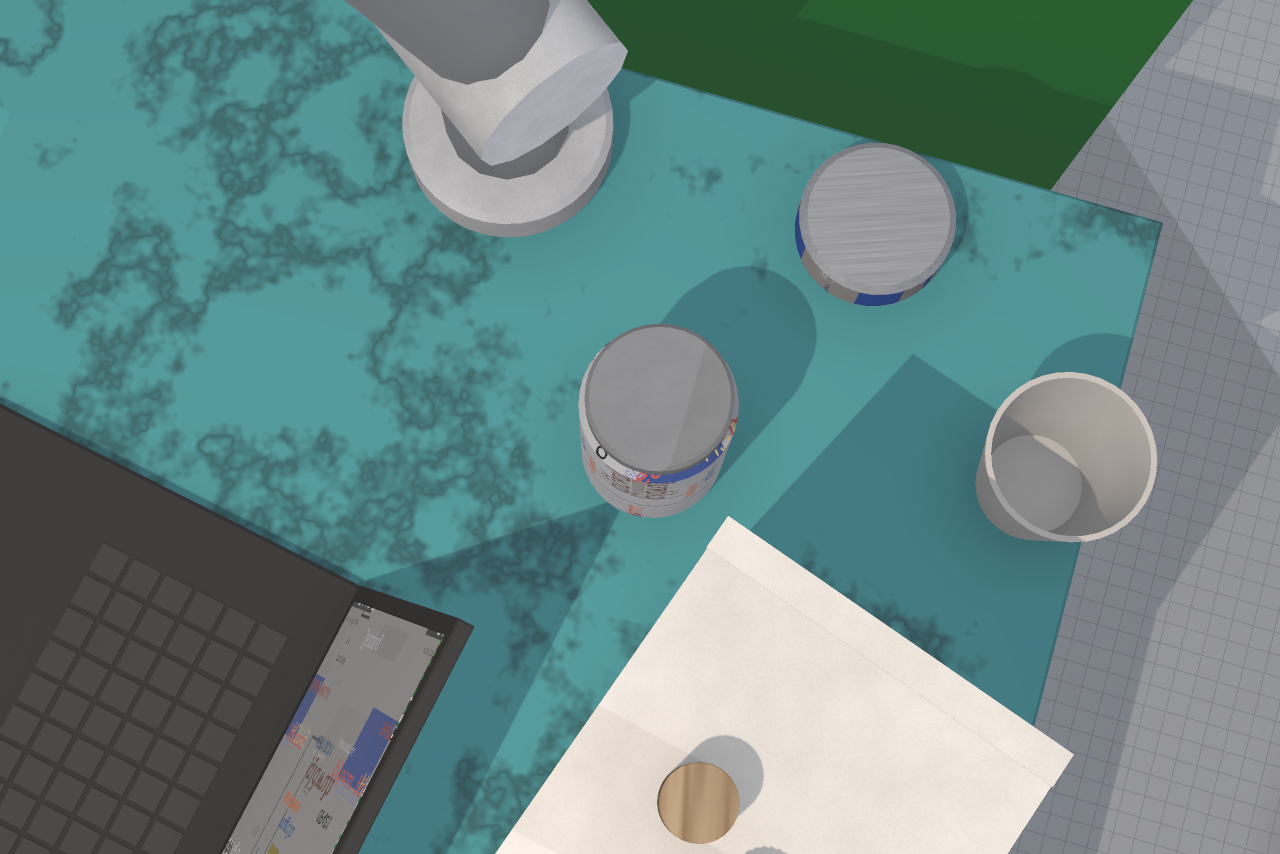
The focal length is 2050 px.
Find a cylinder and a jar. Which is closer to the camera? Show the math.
Cylinder: pixel (698, 802), depth: about 74.8 cm
Jar: pixel (656, 419), depth: about 96.0 cm
Comparison: 74.8 < 96.0
Closer to the camera: cylinder
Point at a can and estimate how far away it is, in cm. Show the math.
Pixel: (874, 224)
Opposite edges: (838, 297), (911, 151)
Size in the image = sqrt((911 - 838)^2 + (297 - 151)^2) = 163 px
Physical size: about 8.9 cm
Distance = focal length * physical size / size in the image = 2050 * 8.9 / 163 = 111.9 cm
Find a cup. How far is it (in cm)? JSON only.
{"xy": [1066, 460], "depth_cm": 111.1}
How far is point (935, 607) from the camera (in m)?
1.100
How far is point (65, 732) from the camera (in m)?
1.068
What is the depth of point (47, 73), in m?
1.143
